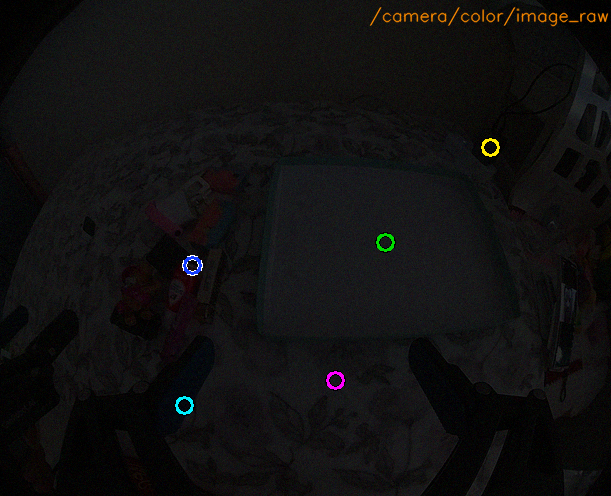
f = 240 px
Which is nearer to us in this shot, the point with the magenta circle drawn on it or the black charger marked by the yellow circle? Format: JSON {"estimate": "point with the magenta circle drawn on it"}
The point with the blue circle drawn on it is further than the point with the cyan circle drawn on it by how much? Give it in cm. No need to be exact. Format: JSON {"estimate_cm": 15}
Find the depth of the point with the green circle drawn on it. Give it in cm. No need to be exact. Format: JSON {"estimate_cm": 26}
